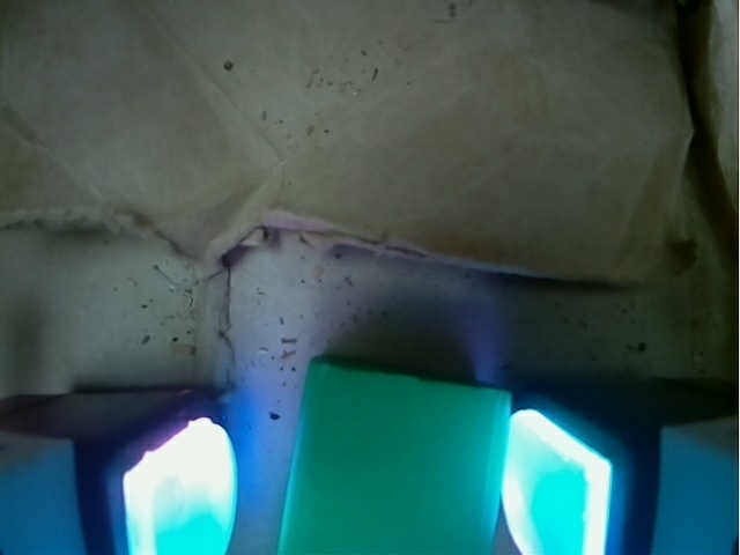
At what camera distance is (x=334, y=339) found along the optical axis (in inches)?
3.37

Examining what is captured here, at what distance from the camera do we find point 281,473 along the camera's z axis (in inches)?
3.25

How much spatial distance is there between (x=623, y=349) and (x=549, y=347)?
0.059 ft

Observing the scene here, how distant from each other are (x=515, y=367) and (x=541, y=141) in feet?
0.170

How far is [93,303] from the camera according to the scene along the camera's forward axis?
0.085m

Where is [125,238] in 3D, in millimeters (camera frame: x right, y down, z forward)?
(-53, -10, 87)

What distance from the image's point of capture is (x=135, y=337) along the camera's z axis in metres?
0.084

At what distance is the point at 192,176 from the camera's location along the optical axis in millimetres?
86

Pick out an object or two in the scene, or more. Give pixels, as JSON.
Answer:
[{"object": "green block", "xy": [393, 464]}]

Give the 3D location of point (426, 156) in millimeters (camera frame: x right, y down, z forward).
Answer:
(17, -29, 86)

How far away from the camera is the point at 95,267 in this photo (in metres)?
0.086

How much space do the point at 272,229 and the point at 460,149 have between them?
4.6 cm

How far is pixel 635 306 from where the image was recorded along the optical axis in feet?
0.277

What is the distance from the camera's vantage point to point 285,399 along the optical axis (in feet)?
0.274

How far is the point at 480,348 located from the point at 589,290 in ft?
0.094
